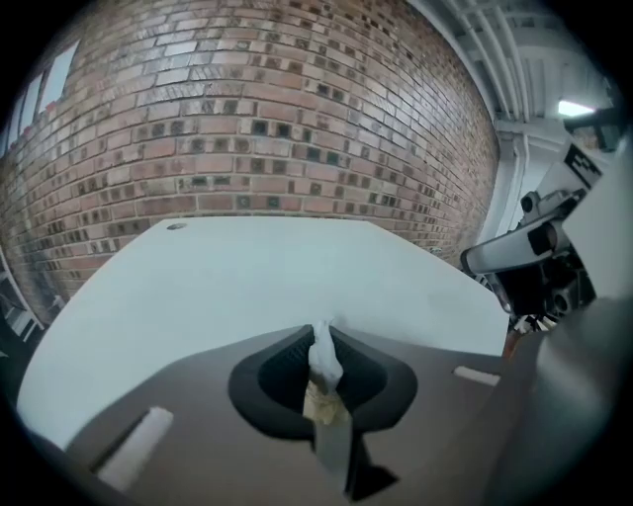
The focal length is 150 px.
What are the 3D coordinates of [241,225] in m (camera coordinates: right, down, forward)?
(-0.206, -0.073, 0.377)

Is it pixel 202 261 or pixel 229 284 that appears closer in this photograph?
pixel 229 284

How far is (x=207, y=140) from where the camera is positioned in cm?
31.5

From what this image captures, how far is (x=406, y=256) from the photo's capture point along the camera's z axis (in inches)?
14.11

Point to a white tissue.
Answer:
(323, 359)

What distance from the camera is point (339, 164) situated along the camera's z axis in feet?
1.664

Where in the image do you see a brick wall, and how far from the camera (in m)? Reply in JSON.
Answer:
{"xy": [248, 120], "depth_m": 0.334}

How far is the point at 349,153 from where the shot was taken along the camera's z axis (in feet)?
1.640

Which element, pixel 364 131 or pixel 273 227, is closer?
pixel 273 227

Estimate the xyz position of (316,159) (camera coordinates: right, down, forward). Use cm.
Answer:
(-0.5, -32.5, 47.0)

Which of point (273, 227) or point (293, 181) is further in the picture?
point (293, 181)

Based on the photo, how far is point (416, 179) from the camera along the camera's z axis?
26.90 inches

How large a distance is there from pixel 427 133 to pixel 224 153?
988 millimetres

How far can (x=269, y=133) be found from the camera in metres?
0.377

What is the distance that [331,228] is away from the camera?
46.6 centimetres

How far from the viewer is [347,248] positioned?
1.138 feet

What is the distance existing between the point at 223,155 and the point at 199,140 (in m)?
0.089

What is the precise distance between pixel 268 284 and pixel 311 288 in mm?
59

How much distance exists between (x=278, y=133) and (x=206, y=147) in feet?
0.735
